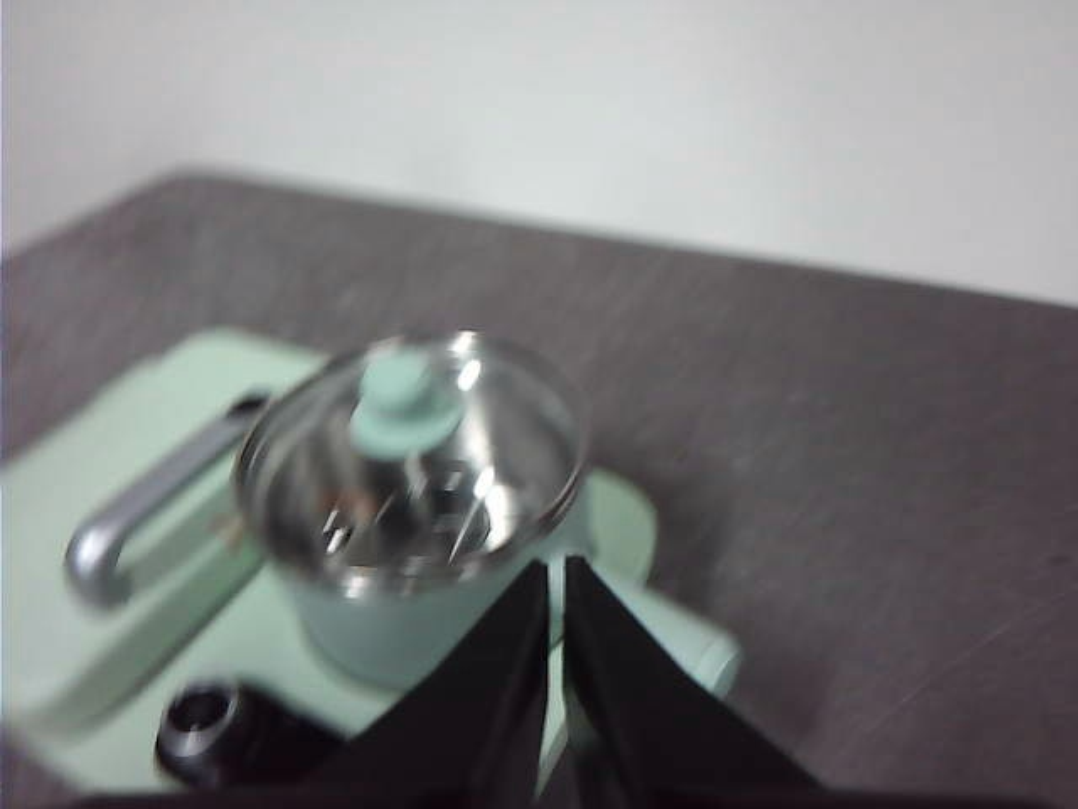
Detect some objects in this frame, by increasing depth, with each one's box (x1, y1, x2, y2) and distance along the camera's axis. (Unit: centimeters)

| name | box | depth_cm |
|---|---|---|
| light green toy stove | [2, 330, 739, 790] | 33.3 |
| silver metal pot | [234, 332, 591, 688] | 37.1 |

